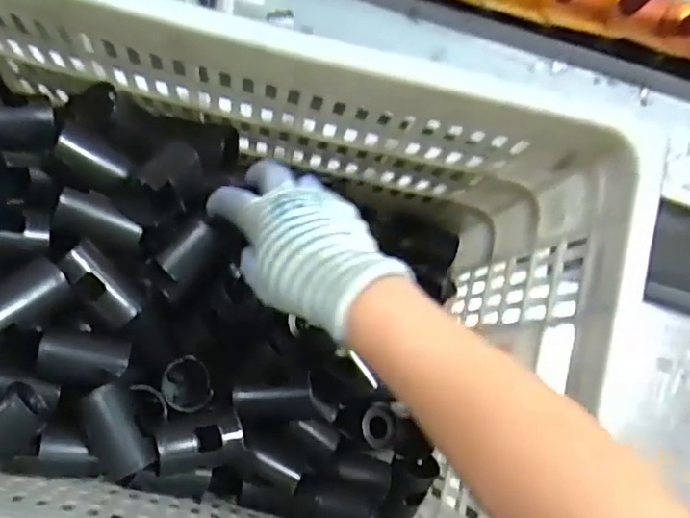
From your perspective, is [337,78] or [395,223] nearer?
[337,78]

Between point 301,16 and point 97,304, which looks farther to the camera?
point 301,16

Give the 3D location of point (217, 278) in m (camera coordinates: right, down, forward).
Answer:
(-0.102, 0.016, 0.453)

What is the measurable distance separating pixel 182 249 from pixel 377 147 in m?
0.17

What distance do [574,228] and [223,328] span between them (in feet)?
0.88

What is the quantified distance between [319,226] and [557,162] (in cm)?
18.0

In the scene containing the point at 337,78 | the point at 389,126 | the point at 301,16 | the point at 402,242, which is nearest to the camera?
the point at 337,78

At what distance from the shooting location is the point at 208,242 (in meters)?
0.45

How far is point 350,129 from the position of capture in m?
0.46

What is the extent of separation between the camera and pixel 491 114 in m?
0.42

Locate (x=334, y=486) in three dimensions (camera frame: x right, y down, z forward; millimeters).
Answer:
(-10, 197, 496)

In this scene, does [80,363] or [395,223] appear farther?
[395,223]

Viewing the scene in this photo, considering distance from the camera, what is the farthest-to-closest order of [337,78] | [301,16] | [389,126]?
1. [301,16]
2. [389,126]
3. [337,78]

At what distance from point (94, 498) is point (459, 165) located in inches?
14.75

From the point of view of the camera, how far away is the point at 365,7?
20.04 inches

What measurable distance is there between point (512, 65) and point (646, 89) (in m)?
0.11

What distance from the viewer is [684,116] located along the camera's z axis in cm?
53.1

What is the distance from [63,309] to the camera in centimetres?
41.3

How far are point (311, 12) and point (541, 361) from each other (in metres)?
0.33

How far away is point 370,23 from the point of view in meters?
0.51

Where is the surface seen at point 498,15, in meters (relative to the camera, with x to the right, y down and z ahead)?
(0.116, -0.189, 0.513)

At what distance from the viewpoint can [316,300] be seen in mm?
367

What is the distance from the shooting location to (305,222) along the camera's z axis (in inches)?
15.46
